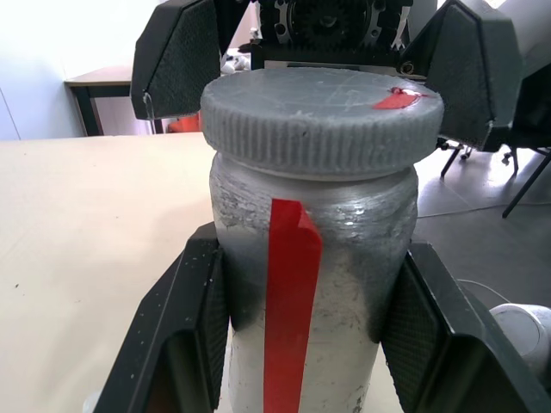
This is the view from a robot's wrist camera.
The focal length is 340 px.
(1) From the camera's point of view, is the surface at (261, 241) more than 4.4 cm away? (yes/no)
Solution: Yes
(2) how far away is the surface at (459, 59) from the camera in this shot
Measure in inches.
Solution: 3.3
